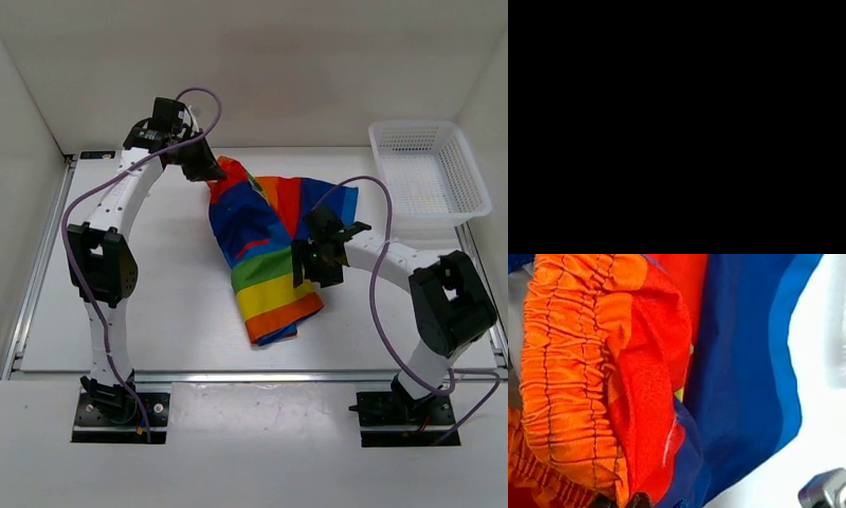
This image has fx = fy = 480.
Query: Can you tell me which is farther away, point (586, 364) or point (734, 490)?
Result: point (734, 490)
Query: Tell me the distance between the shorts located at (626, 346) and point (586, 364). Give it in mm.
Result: approximately 15 mm
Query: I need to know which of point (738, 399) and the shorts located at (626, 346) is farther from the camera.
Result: point (738, 399)
